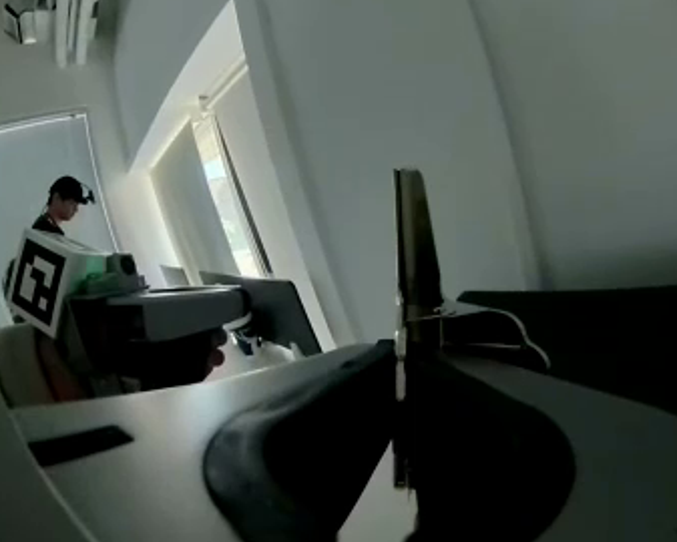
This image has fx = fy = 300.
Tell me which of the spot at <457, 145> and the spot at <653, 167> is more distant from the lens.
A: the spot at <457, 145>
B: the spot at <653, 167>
A
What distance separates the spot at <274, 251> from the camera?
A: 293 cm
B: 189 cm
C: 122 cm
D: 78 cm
C
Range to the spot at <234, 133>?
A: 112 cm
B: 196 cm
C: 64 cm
A
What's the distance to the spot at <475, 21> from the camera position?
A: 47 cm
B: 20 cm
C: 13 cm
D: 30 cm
D
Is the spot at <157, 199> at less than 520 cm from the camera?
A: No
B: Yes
B
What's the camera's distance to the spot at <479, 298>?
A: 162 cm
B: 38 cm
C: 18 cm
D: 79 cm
B
